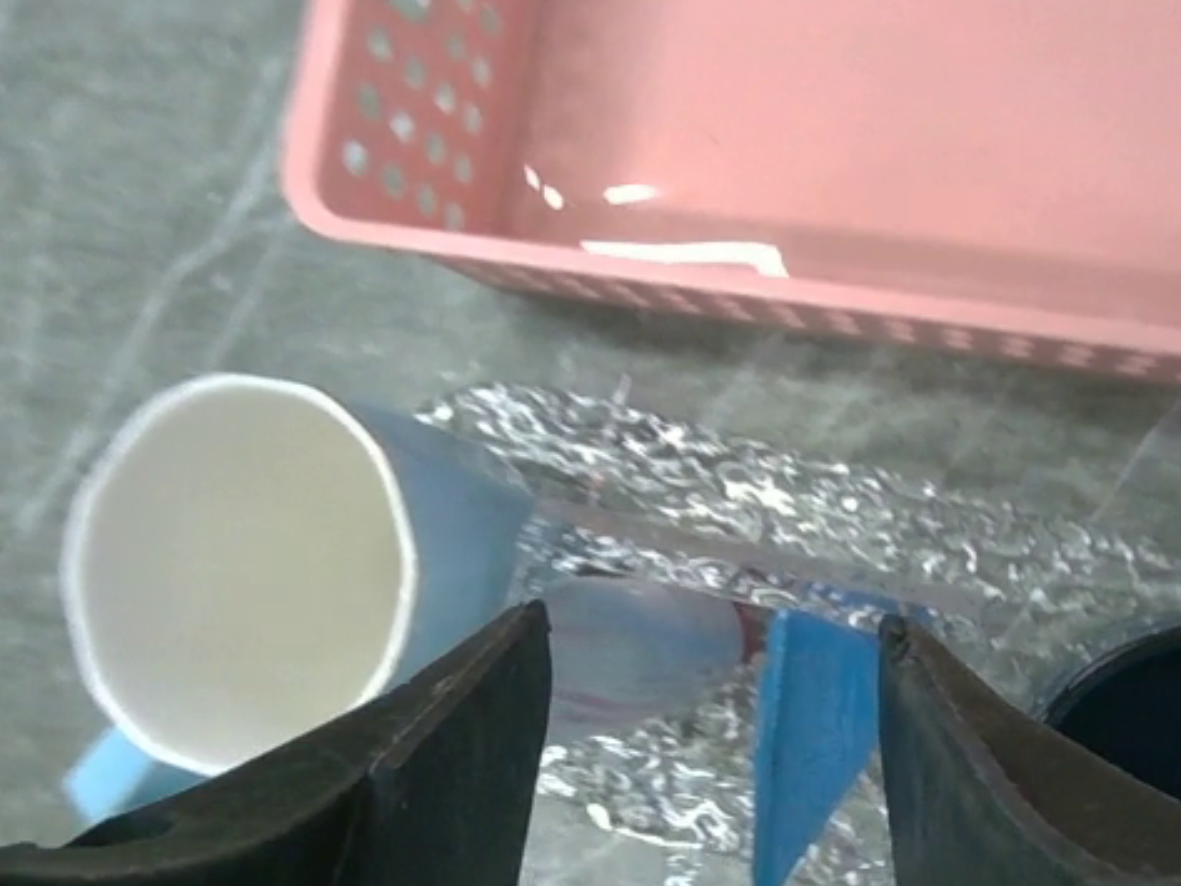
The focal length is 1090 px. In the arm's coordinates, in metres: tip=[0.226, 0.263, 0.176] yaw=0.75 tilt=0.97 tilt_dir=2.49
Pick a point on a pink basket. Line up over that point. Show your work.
Pink basket: pixel (920, 56)
Spot straight below the gripper: (866, 610)
Offset right in the picture ≈ 0.017 m
Offset up in the picture ≈ 0.159 m
Picture right, in the arm's axes = (cos(yaw), sin(yaw)) = (cos(0.75), sin(0.75)) = (0.732, 0.682)
Picture up, in the arm's axes = (-sin(yaw), cos(yaw)) = (-0.682, 0.732)
Move = offset right × picture right + offset up × picture up = 0.017 × (0.732, 0.682) + 0.159 × (-0.682, 0.732) = (-0.096, 0.128) m
Goal = tip + move = (0.226, 0.263) + (-0.096, 0.128) = (0.130, 0.391) m
Length of the move = √((-0.096)² + 0.128²) = 0.160 m
Lined up before moving (within 0.02 m)? 0.160 ≥ 0.02, so no
